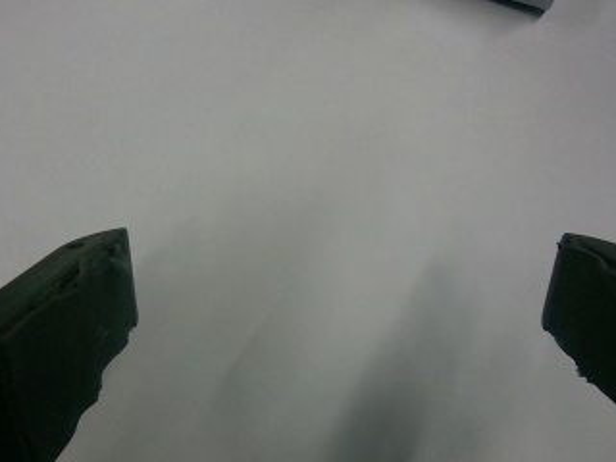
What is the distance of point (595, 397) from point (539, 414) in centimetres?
2.0

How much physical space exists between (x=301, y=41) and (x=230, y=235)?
0.111 m

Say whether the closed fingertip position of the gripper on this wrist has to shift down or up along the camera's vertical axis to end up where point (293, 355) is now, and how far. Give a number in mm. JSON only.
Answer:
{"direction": "down", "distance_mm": 32}

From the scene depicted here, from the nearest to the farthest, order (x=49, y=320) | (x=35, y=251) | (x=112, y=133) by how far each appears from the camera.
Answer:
1. (x=49, y=320)
2. (x=35, y=251)
3. (x=112, y=133)

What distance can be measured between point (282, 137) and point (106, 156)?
0.072 m

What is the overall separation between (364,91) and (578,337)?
141mm

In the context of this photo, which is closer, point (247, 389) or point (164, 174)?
point (247, 389)

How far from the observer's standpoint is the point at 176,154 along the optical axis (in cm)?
16.9

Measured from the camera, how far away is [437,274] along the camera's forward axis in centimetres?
14.8

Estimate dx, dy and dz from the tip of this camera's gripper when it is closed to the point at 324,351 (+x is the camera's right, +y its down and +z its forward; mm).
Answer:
(-2, 31, 20)

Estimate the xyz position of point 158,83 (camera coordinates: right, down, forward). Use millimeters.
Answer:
(-68, -67, 187)

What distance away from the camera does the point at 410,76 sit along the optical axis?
19.6cm

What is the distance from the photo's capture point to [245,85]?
0.619 feet

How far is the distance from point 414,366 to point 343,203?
6.4cm

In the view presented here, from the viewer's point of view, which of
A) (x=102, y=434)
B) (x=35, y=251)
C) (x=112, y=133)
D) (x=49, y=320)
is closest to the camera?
(x=49, y=320)

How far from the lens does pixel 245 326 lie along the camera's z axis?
5.38 inches

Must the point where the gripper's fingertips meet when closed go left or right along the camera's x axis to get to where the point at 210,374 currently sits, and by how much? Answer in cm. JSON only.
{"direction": "left", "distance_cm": 3.8}

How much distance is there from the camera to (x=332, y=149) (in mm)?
174

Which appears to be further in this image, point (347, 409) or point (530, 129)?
point (530, 129)

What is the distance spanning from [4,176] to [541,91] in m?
0.234

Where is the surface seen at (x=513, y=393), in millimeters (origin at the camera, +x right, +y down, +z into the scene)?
(64, 51, 130)

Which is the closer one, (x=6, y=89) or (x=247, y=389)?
(x=247, y=389)

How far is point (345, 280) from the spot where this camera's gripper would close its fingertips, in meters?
0.034

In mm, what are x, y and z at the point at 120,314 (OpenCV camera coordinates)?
(-39, 17, 86)

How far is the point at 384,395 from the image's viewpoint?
0.128m

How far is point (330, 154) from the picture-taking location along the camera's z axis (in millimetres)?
172

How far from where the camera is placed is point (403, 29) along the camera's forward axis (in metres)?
0.212
